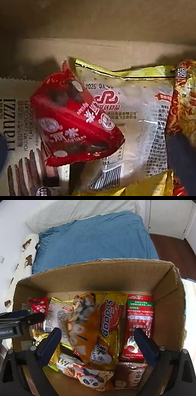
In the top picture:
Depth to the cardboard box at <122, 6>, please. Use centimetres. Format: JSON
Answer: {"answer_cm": 10.4}
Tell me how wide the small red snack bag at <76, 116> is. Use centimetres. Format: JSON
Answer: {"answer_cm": 3.7}
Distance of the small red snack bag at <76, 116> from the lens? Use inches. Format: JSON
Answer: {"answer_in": 4.4}
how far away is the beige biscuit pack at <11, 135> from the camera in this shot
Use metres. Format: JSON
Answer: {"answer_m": 0.132}
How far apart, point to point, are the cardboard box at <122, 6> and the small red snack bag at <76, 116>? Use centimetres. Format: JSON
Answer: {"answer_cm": 5.9}
